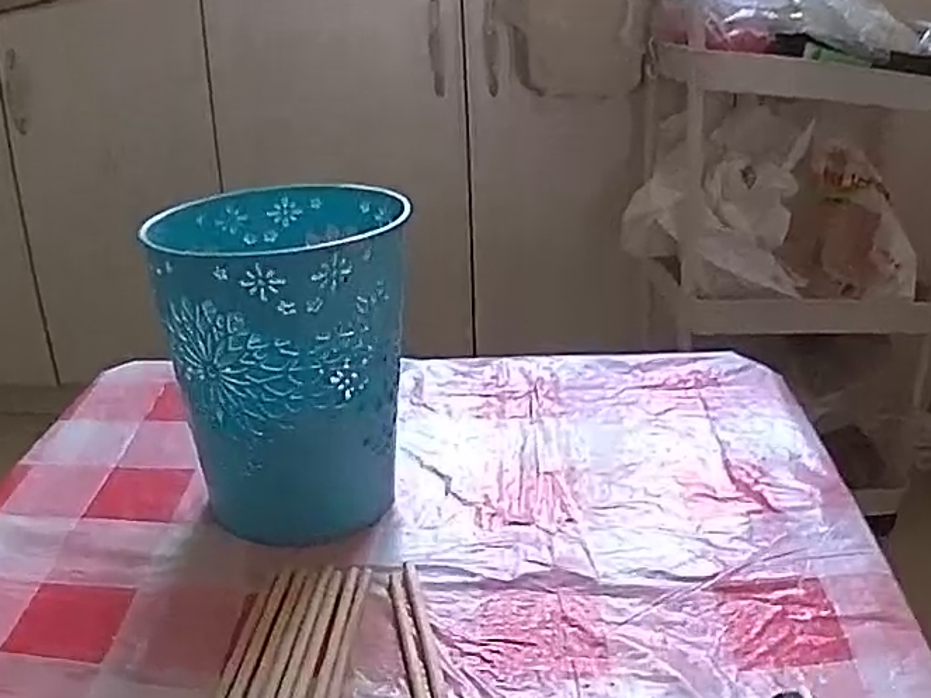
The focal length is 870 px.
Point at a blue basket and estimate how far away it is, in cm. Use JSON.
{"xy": [275, 287], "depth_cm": 35.9}
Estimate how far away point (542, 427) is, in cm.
52.6
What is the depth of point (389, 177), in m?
1.197
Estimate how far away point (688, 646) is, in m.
0.354
